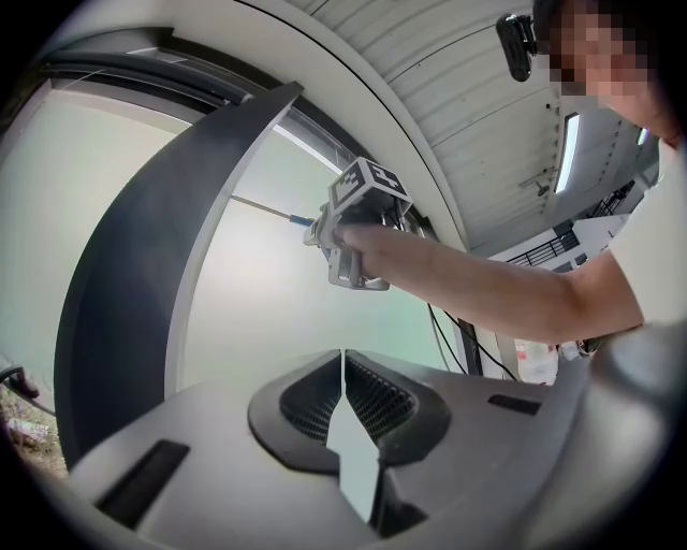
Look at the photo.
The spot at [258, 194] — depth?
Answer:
31.7 centimeters
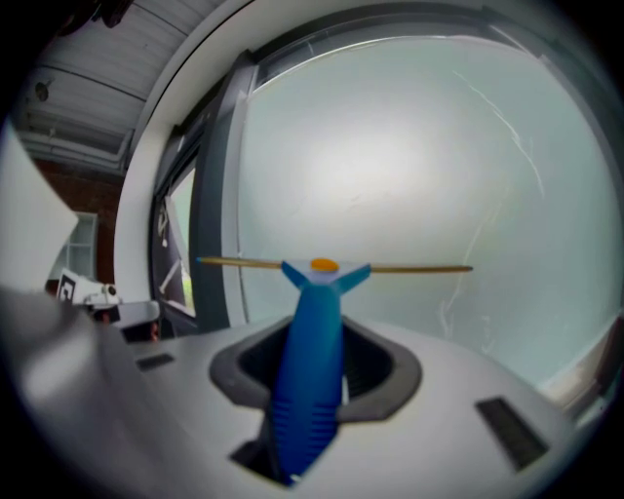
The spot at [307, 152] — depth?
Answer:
32.5 centimeters
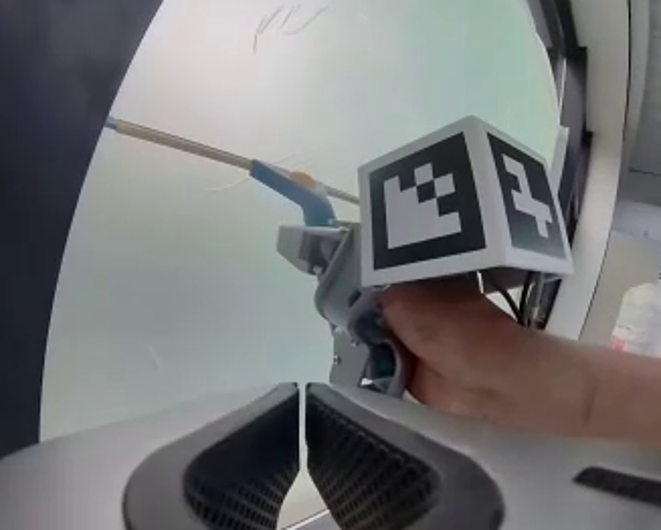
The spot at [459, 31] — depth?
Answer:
47.7 centimeters
